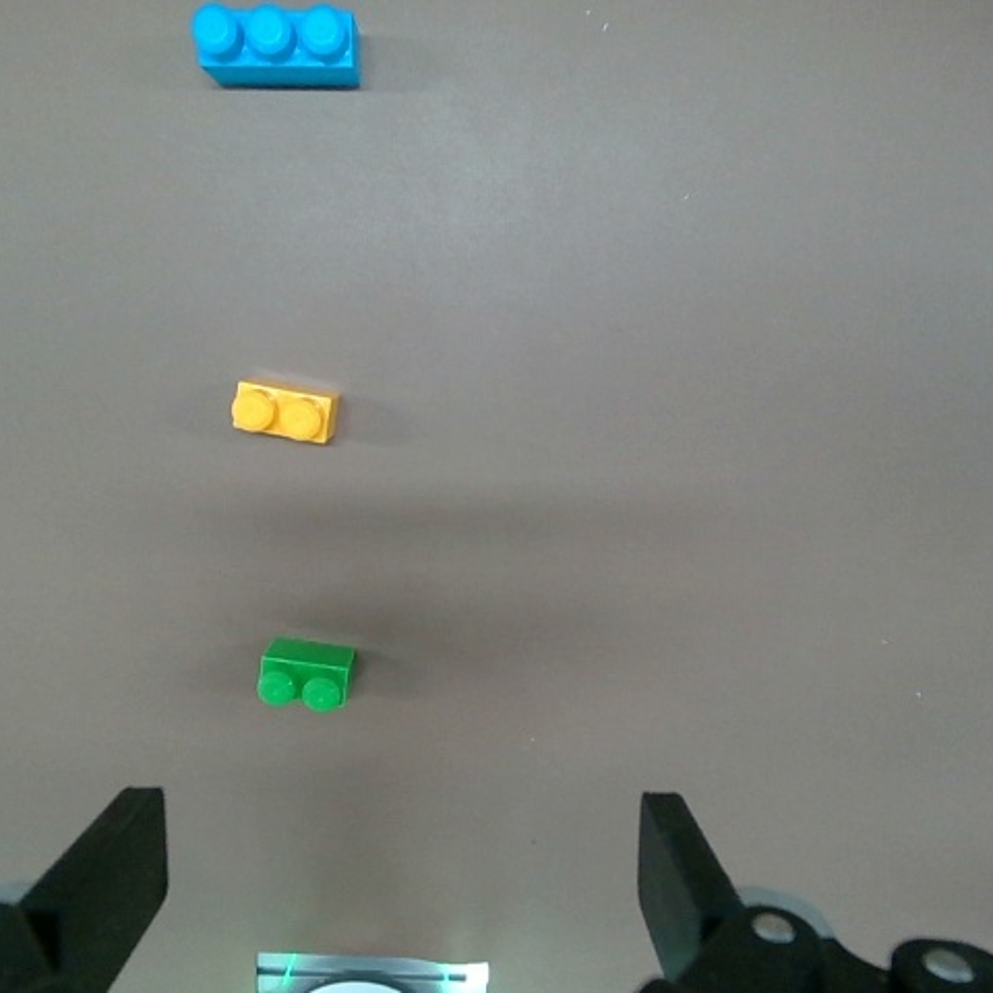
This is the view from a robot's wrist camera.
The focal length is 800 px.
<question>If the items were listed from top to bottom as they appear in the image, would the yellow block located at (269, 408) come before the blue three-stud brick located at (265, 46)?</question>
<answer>No.</answer>
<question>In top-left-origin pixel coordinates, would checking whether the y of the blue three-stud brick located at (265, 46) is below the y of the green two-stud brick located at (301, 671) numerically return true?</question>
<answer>Yes.</answer>
